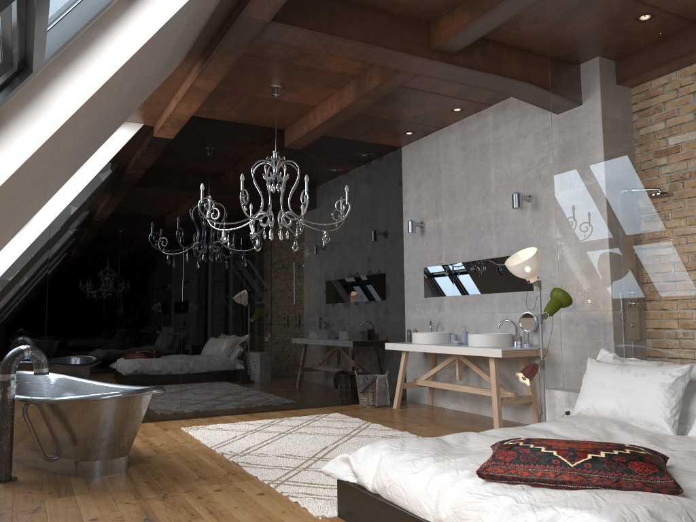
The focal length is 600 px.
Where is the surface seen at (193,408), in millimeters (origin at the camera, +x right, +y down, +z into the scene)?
(-1674, 1601, 6527)

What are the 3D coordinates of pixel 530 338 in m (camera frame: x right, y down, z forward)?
(1.81, 0.76, 5.97)

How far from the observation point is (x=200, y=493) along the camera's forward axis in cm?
370

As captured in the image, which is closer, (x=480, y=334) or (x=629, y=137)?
(x=629, y=137)

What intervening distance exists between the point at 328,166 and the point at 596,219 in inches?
149

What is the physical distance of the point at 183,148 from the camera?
22.1 ft

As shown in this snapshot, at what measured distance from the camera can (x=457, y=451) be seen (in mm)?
3042

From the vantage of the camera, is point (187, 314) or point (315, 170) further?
point (315, 170)

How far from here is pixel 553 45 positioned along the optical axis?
5018 millimetres

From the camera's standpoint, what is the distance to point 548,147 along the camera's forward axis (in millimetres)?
5855

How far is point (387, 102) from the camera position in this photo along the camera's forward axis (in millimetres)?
6461

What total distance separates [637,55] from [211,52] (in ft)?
10.3

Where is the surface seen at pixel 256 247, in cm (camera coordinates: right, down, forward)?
(-96, -15, 630)

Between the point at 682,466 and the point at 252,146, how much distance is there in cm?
570

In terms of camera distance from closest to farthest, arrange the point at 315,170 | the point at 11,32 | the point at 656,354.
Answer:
the point at 11,32, the point at 656,354, the point at 315,170

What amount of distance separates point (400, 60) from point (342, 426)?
3430 millimetres

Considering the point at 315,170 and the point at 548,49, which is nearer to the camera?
the point at 548,49

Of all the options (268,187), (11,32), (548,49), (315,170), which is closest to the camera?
(11,32)

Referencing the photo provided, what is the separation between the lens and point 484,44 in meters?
5.00

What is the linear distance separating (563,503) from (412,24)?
3.71 metres

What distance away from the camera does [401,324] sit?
789 cm

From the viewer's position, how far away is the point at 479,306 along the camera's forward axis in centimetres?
665

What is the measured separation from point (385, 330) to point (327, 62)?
3.63 meters
